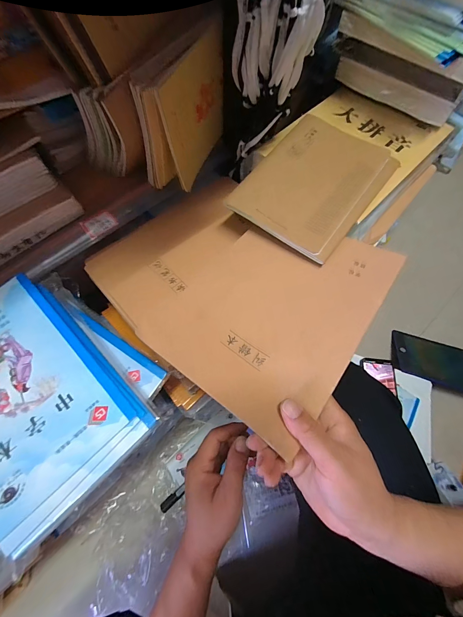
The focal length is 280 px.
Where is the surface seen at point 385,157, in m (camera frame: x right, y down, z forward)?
(0.205, -0.201, 0.366)

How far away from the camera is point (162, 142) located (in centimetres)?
30.6

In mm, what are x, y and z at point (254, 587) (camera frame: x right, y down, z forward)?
(43, 531, 525)

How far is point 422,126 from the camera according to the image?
40.4cm

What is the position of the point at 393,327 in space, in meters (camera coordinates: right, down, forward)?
(0.444, 0.052, 0.755)

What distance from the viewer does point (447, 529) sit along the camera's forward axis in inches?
9.05

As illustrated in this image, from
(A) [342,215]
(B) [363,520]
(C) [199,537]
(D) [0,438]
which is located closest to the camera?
(B) [363,520]

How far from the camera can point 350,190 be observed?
0.345 metres

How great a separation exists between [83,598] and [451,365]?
95.2 cm

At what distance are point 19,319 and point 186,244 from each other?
0.690 feet

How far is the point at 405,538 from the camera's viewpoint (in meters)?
0.213

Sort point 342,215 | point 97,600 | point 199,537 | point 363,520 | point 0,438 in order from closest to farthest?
1. point 363,520
2. point 0,438
3. point 199,537
4. point 342,215
5. point 97,600

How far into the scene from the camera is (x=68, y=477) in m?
0.230

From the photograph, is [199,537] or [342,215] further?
[342,215]

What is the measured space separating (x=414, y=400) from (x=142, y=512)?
64.5 cm

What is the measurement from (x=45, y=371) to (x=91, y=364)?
0.140 ft

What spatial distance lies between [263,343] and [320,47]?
504mm

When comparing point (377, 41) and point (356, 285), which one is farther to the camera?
point (377, 41)

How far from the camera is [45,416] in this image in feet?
0.817

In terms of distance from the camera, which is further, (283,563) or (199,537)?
(283,563)

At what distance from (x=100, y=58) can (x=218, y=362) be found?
0.961ft

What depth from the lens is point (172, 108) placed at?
0.934ft

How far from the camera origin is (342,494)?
0.208 meters
